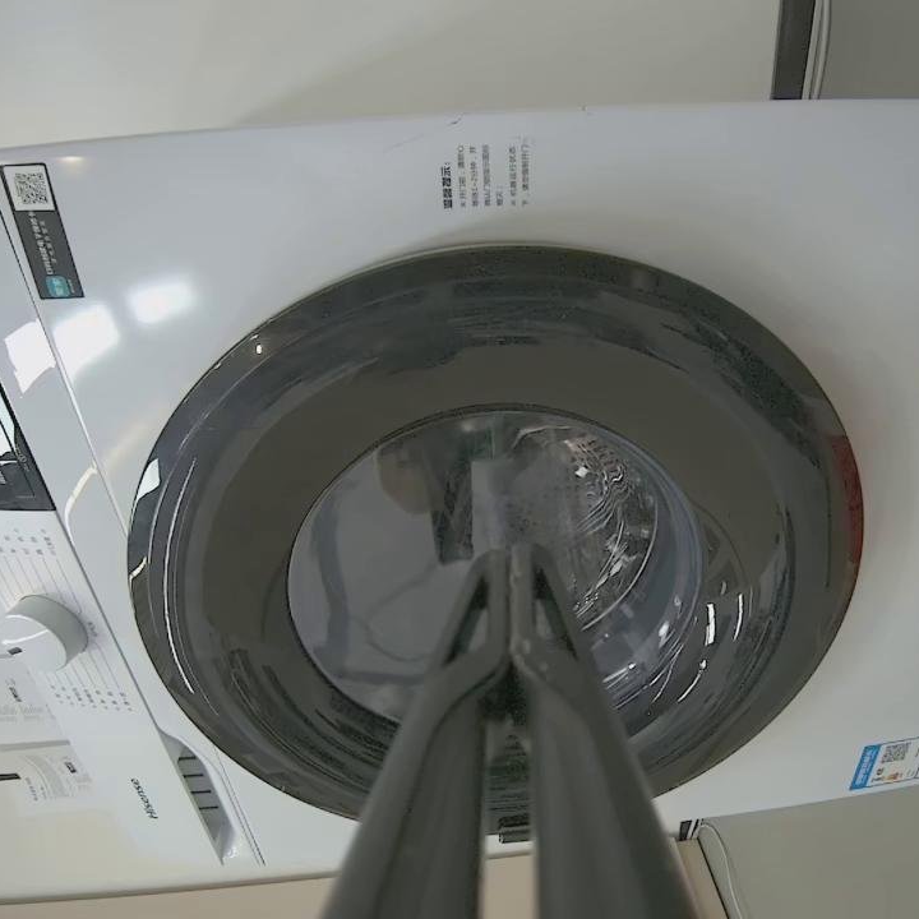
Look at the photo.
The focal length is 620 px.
Which way the white control knob seen at column 42, row 629 moves to reach the white washer seen at column 775, row 308, left or right in the image: right.
Sliding the white washer seen at column 775, row 308 over to the white control knob seen at column 42, row 629 would move it in the image in this vertical direction: down.
